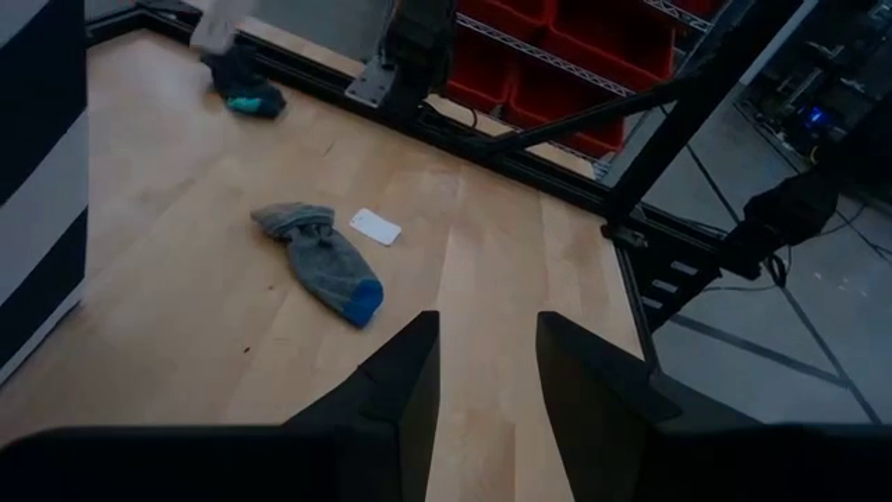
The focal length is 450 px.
* **width of the dark grey garment at column 332, row 271:** 5.7 centimeters
* **estimated depth of the dark grey garment at column 332, row 271:** 40.2 centimeters
* **depth to the white tag at column 367, row 222:** 48.8 centimeters
